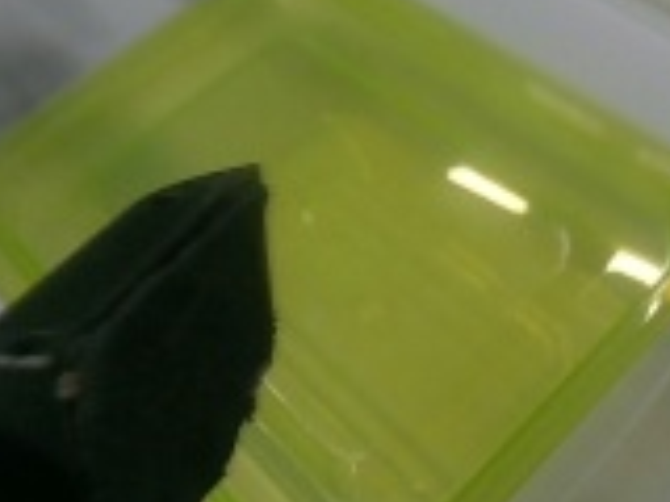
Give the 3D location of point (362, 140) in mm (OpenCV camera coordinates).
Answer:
(8, -32, 264)

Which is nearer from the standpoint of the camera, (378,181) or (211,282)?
(211,282)

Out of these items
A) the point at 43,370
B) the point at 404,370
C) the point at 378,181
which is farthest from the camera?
the point at 378,181

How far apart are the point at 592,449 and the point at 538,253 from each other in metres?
0.053

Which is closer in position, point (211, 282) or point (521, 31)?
point (211, 282)

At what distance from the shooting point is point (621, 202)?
8.58 inches

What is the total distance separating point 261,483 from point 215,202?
14.4 cm

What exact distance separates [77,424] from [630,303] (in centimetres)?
16.5

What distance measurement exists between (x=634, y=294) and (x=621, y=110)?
60mm

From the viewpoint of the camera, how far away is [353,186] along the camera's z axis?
0.257m

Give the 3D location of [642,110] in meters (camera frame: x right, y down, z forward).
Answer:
(0.085, -0.039, 0.240)

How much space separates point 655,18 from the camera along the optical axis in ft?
0.832

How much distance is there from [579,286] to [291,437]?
7.6 cm

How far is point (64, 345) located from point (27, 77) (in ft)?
0.924

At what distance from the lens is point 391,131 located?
0.863 feet

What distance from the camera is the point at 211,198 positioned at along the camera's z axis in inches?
3.36

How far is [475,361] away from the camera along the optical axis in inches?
8.49

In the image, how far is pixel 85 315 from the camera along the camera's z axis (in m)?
0.071

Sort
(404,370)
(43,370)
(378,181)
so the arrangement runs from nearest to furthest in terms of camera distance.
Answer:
(43,370)
(404,370)
(378,181)

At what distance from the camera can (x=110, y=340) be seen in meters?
0.069

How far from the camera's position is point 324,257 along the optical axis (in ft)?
0.811

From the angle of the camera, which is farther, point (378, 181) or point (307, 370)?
point (378, 181)

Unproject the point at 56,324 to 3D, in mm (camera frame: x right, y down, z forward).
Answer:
(-19, 5, 70)
